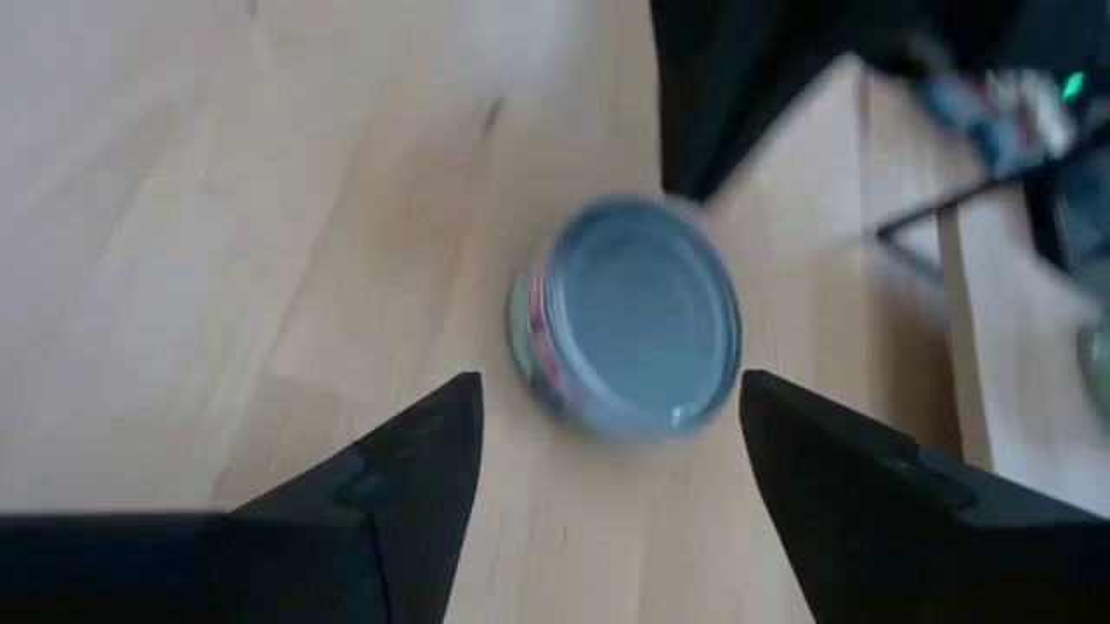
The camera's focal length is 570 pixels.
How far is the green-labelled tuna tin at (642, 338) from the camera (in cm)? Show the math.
Real size ≈ 8.0 cm
Endpoints: (550, 246), (716, 412)
Apparent size = sqrt((716 - 550)^2 + (412 - 246)^2) = 235 px
Depth = focal length * real size / apparent size = 570 * 8.0 / 235 = 19.4 cm
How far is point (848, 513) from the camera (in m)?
0.073
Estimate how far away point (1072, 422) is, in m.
0.313
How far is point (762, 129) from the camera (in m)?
0.173
